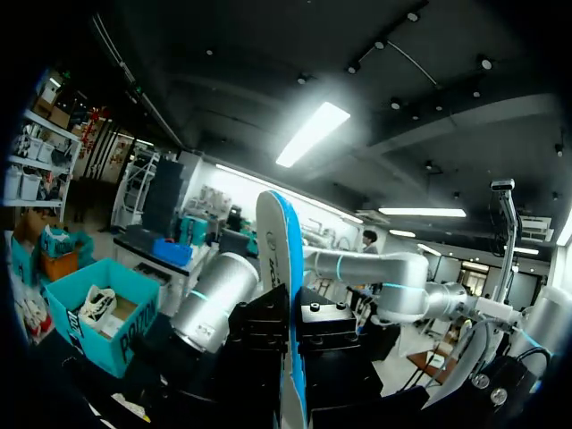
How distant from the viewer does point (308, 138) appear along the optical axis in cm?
215.4

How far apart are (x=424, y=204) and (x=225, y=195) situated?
4.577m

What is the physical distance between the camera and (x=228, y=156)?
4167mm

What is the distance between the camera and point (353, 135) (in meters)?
2.585

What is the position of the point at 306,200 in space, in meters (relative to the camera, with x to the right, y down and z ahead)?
(0.383, -0.481, 4.825)

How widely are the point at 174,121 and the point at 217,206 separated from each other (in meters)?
2.253

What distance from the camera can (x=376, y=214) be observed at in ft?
15.233

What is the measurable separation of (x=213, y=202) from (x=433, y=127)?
441.1 centimetres

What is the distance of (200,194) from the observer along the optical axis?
164.44 inches

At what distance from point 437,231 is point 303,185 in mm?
4030

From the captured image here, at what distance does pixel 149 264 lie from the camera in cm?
113.1

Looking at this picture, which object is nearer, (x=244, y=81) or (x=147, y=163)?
(x=244, y=81)

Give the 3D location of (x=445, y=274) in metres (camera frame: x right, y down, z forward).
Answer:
(4.396, 1.578, 3.875)

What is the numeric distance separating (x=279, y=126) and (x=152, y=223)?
8.189 ft

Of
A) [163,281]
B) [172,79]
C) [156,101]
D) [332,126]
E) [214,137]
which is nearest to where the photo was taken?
[163,281]

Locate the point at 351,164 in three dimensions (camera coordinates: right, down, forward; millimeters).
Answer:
(1120, -1010, 3279)

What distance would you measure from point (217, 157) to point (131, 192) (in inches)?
85.91

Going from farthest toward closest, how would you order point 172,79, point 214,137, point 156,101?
point 214,137 → point 156,101 → point 172,79

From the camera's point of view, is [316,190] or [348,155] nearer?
[348,155]

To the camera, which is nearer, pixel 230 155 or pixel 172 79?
pixel 172 79

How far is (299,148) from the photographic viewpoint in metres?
2.496

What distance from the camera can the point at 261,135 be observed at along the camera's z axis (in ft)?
11.138

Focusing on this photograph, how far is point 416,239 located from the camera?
5.119 m
